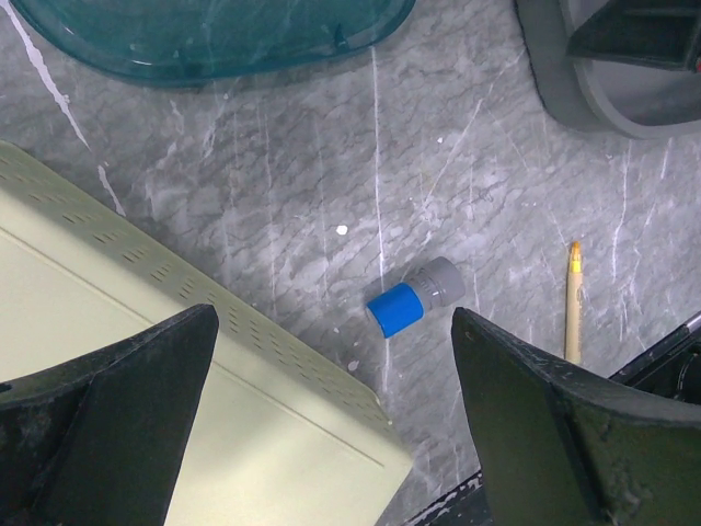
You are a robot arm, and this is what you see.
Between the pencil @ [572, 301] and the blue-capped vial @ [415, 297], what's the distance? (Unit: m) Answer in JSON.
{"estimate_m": 0.155}
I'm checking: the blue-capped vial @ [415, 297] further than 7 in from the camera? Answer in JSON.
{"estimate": true}
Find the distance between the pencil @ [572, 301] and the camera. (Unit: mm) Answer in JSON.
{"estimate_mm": 351}
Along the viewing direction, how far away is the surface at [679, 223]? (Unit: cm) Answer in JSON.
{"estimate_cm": 39.0}
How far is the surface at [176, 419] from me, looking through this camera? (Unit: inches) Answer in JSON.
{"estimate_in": 4.4}
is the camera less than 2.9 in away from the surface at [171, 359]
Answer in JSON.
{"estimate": false}
